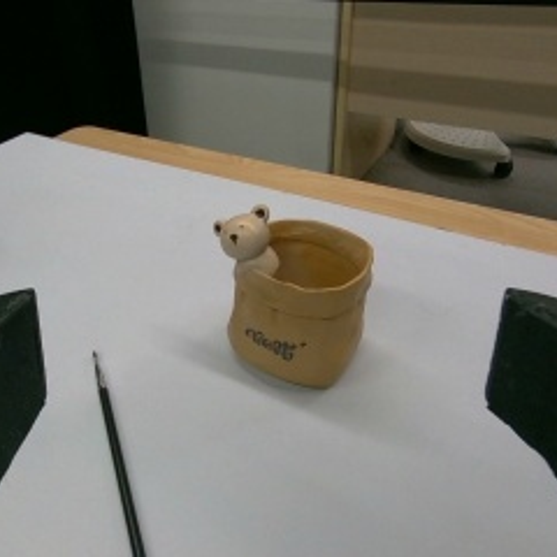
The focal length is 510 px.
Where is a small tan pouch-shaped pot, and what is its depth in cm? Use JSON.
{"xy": [302, 305], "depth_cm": 26.5}
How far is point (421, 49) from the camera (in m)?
1.322
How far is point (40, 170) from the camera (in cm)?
59.5
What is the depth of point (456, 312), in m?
0.349
